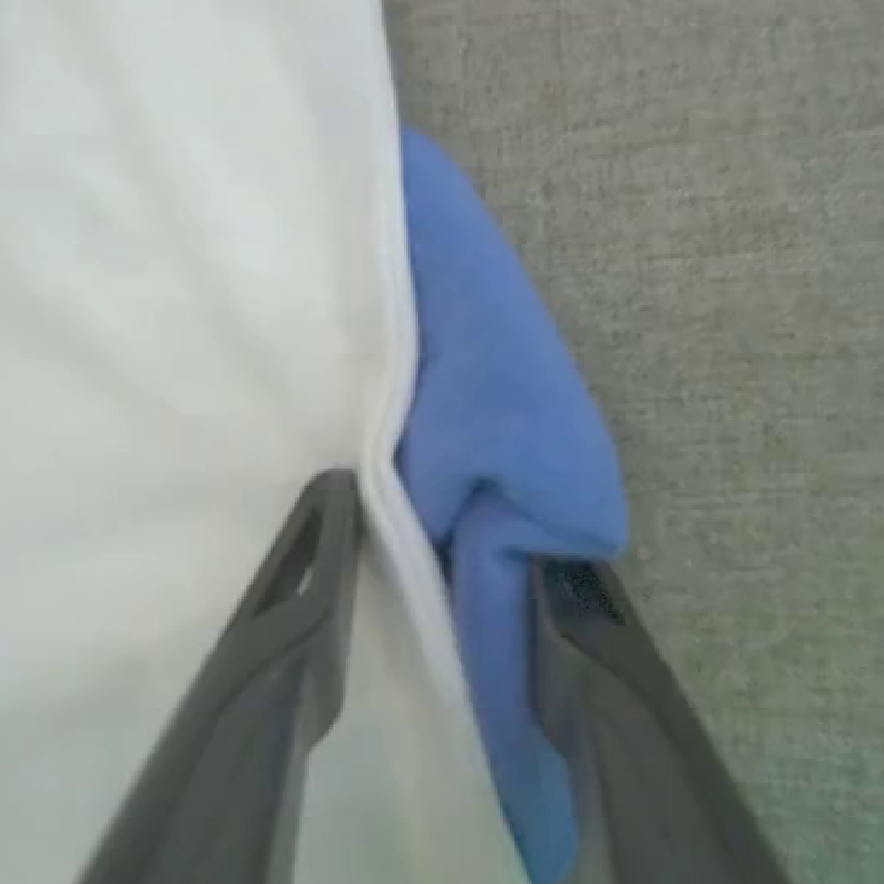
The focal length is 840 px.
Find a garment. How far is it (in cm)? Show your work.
Pixel: (507, 458)
Endpoints: (427, 528), (619, 470)
Size in the image = sqrt((619 - 427)**2 + (528 - 470)**2) = 201 px
True size ~ 2.2 cm
Depth = focal length * true size / size in the image = 840 * 2.2 / 201 = 9.2 cm
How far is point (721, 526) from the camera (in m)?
0.092
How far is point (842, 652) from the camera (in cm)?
8.7
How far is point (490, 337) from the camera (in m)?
0.095
